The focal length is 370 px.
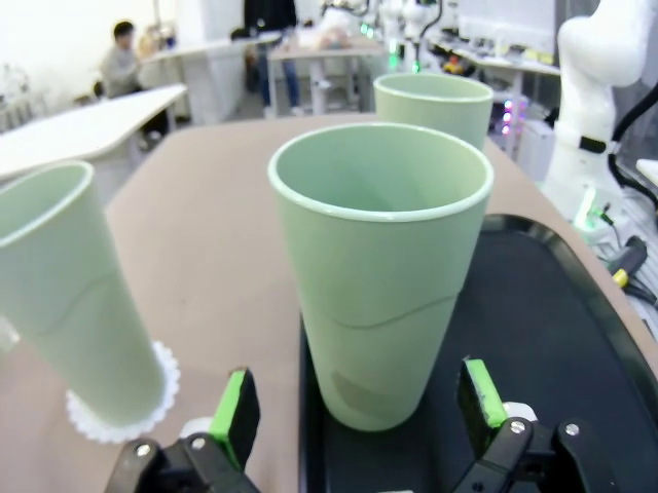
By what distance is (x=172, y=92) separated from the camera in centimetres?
110.0

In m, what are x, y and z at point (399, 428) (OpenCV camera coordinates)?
(0.043, 0.108, 0.211)

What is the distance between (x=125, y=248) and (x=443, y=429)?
365 mm

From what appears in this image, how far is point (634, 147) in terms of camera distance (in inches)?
95.39

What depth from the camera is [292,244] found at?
0.136 m

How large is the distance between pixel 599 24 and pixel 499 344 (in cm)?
53.7

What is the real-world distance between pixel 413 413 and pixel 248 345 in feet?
0.425

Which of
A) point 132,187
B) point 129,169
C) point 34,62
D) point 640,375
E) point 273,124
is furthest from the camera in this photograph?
point 34,62

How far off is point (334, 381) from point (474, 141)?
180 millimetres

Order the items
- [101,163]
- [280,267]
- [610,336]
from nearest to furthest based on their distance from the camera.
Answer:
[610,336] < [280,267] < [101,163]

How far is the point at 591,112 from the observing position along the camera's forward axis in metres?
0.496

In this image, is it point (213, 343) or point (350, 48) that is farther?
point (350, 48)

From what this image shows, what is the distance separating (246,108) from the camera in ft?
12.357

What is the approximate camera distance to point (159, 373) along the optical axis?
0.231 meters

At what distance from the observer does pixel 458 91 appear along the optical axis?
268 millimetres

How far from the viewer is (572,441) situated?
7.9 cm

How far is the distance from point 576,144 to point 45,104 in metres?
5.676

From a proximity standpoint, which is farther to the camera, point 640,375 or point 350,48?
point 350,48

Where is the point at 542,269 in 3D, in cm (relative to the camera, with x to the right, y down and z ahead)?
(20.2, 1.6, 31.7)

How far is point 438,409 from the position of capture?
0.219 m

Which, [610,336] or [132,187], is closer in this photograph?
[610,336]

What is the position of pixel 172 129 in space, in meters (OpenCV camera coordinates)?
(-1.457, -1.143, 3.158)

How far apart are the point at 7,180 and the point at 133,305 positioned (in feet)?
3.185
